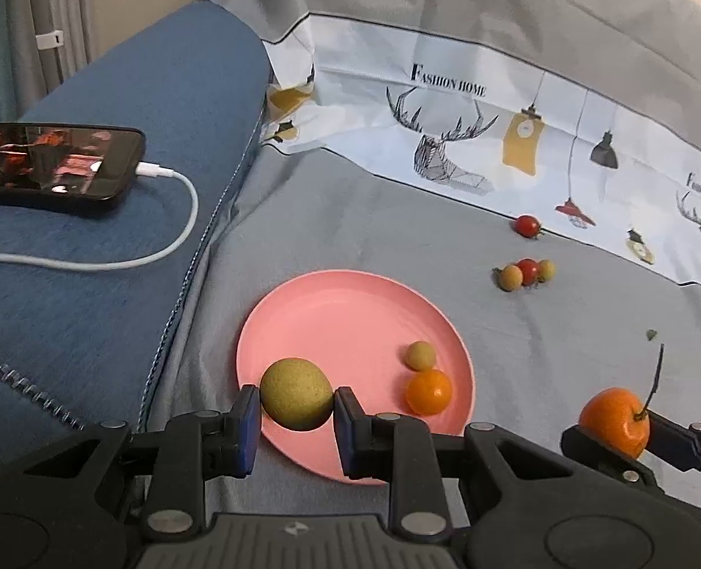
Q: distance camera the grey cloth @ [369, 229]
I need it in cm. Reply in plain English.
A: Relative to the camera, the grey cloth @ [369, 229] sits at a depth of 49.0 cm.
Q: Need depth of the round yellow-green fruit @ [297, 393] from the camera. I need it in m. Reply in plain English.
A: Along the camera's viewing axis, the round yellow-green fruit @ [297, 393] is 0.136 m out.
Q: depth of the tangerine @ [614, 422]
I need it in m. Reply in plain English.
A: Measured from the camera, the tangerine @ [614, 422] is 0.162 m away.
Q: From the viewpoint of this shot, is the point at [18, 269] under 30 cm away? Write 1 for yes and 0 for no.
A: 1
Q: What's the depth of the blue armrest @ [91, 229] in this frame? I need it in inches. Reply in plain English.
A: The z-distance from the camera to the blue armrest @ [91, 229] is 8.5 in.
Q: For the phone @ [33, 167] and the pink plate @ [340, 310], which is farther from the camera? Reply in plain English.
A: Between the phone @ [33, 167] and the pink plate @ [340, 310], the object deeper in the scene is the pink plate.
